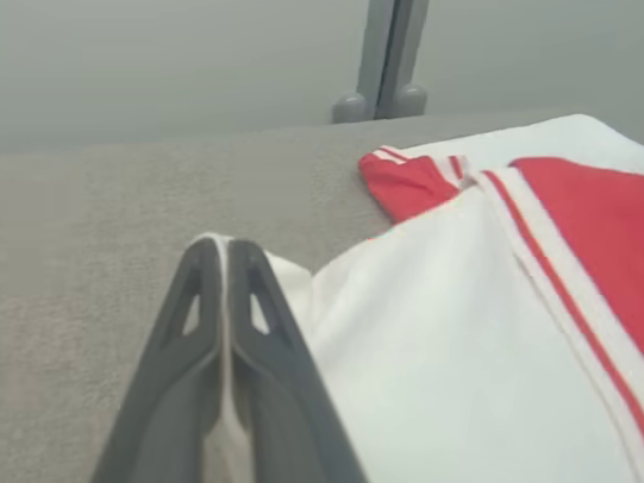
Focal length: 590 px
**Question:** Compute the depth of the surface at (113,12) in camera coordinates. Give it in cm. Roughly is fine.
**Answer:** ~51 cm

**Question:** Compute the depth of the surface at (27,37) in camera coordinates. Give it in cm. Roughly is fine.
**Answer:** ~49 cm

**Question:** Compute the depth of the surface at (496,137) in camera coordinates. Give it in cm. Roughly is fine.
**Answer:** ~34 cm

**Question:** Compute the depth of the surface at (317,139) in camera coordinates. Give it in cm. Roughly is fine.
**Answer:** ~35 cm

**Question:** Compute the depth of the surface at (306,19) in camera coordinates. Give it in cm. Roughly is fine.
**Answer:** ~58 cm

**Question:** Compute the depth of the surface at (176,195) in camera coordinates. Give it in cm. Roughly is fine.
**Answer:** ~29 cm

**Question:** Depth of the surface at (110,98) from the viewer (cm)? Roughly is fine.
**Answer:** ~56 cm

